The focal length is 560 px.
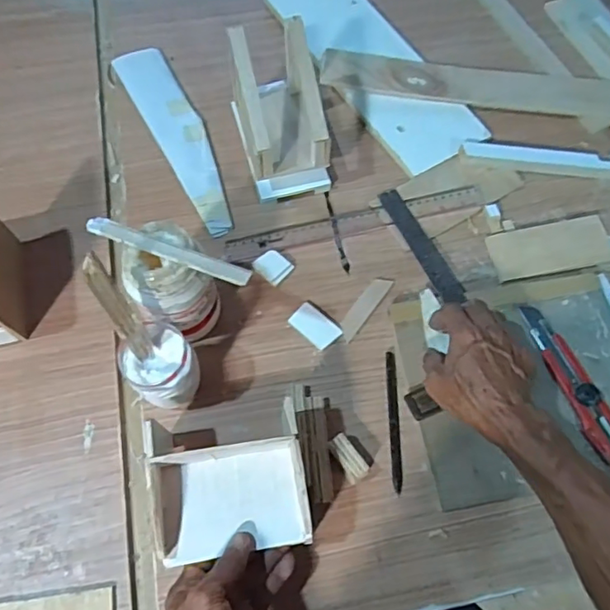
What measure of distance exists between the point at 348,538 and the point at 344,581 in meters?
0.035

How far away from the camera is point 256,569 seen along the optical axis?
0.471 m

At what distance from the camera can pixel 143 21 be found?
0.775 meters

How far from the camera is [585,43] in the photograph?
0.752 m

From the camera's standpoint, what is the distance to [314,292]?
620 mm

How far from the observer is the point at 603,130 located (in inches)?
27.86

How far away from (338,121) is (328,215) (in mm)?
139

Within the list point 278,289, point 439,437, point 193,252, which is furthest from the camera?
point 278,289

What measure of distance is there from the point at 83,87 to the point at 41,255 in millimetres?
246

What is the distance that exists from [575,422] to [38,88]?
2.479 ft

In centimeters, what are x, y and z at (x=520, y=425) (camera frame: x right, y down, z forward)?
(16.6, 9.3, 43.7)

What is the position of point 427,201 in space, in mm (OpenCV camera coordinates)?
(145, -121, 657)

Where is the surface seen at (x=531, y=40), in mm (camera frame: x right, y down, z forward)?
(303, -353, 739)

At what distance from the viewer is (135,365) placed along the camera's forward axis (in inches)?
20.08

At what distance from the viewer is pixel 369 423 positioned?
0.562 m

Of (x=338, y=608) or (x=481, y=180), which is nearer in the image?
(x=338, y=608)

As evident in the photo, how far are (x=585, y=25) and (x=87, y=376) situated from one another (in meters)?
0.782

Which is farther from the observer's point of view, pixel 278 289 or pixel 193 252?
pixel 278 289

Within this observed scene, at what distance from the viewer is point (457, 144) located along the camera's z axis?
2.238 feet

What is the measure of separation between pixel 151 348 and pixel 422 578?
12.58 inches

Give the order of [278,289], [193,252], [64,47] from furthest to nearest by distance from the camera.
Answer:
1. [64,47]
2. [278,289]
3. [193,252]

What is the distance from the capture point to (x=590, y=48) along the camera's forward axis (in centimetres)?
74.7

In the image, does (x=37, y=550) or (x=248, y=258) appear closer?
(x=37, y=550)
